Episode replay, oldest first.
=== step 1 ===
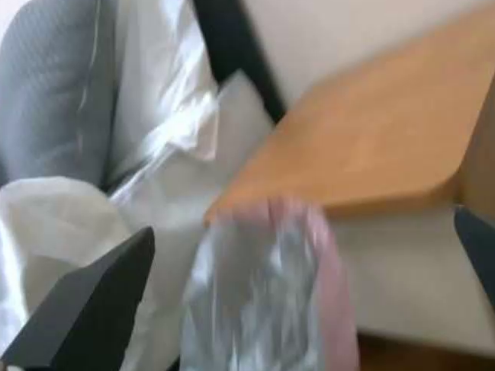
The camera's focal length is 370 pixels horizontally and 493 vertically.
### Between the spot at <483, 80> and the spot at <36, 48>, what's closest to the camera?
spot at <483, 80>

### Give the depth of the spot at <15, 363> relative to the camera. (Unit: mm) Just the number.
78

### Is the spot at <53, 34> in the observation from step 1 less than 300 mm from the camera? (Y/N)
N

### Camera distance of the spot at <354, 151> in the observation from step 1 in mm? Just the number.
420

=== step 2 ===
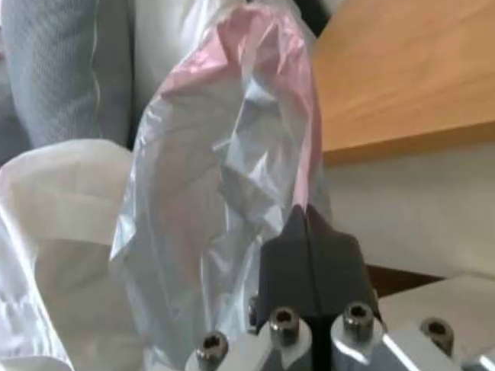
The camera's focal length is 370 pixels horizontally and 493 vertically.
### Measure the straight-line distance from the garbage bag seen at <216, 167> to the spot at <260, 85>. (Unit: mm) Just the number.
34

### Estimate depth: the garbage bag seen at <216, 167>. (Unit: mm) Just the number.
165

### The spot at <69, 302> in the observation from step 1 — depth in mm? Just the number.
91

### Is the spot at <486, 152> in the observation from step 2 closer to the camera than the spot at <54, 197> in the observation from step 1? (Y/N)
Y

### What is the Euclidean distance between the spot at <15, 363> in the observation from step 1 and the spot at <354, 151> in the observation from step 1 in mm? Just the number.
386

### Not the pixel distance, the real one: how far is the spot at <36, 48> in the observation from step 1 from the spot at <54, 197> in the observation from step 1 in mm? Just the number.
335

